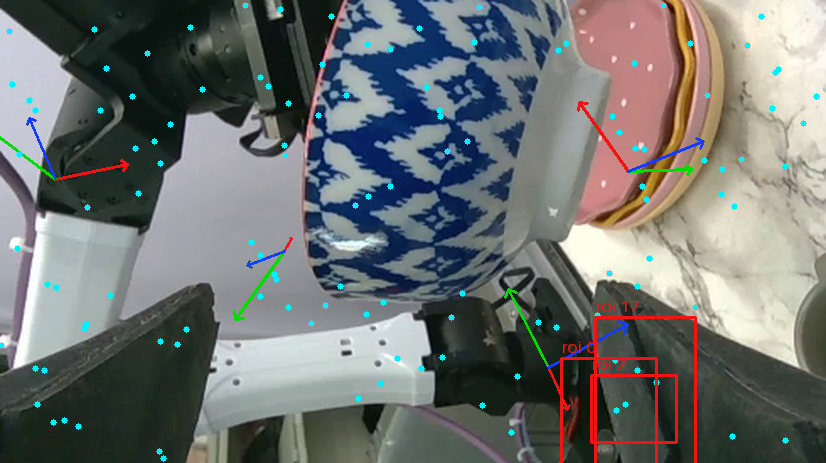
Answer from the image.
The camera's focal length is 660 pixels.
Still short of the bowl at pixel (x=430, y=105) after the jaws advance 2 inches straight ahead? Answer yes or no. no
